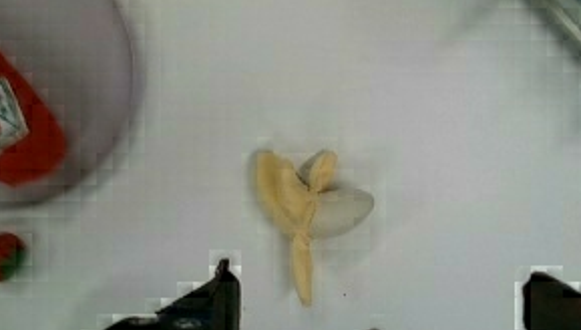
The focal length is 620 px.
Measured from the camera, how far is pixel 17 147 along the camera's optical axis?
0.438m

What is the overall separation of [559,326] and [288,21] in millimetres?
416

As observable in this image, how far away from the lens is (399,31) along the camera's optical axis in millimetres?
537

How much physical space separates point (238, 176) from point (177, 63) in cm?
10.8

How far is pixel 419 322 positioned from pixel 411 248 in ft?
0.199

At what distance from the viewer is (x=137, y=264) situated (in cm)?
50.3

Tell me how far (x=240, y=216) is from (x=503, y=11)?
0.283 m

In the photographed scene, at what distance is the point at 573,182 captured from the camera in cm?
53.0

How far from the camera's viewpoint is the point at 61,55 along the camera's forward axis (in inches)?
19.54

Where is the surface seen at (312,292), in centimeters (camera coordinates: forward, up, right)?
(50.9, -10.5, 1.8)

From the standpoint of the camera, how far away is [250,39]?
526 mm

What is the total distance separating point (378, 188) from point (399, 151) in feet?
0.115

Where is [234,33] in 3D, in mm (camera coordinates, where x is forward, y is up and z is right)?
(526, 111, -48)

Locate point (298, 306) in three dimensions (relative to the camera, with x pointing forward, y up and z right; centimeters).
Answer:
(50.7, -11.6, 0.7)

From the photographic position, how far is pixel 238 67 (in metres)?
0.523

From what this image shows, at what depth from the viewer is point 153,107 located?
1.688ft

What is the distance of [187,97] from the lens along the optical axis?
518 millimetres

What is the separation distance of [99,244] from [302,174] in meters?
0.177
